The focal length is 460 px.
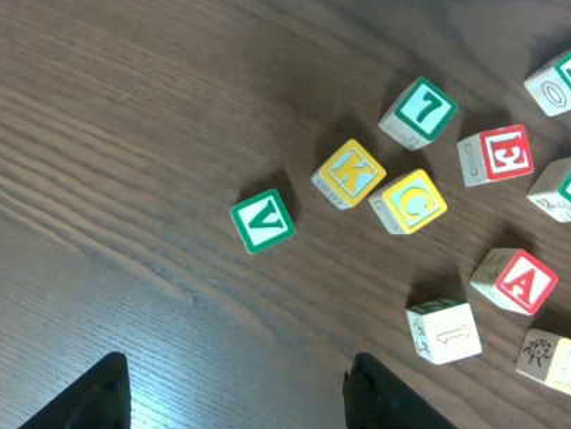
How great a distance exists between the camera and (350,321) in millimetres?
303

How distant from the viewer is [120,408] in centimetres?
8.4

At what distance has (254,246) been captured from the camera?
268 millimetres

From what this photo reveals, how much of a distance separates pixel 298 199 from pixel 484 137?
117 millimetres

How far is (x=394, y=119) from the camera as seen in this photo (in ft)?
0.95

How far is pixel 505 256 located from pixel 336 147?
12.3 centimetres

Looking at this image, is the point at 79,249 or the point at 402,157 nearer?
the point at 79,249

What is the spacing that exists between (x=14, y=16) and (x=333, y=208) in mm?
250

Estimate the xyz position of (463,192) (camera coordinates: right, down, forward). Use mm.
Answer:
(116, -14, 317)

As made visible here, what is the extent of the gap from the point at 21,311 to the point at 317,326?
0.19 meters

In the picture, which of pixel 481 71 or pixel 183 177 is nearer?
pixel 183 177

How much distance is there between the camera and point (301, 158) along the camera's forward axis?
1.003 feet

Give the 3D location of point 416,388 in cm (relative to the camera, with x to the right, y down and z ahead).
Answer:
(8.4, 11.3, 30.5)

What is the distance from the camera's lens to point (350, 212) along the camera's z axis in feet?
1.01

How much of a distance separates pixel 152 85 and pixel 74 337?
0.17m

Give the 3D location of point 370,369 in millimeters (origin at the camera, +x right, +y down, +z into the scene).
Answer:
(15, 28, 86)

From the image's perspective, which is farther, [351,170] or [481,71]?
[481,71]

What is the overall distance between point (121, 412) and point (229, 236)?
213 mm

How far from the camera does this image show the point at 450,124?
319 mm

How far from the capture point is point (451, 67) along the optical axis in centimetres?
32.1

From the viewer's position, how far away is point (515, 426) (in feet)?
1.02
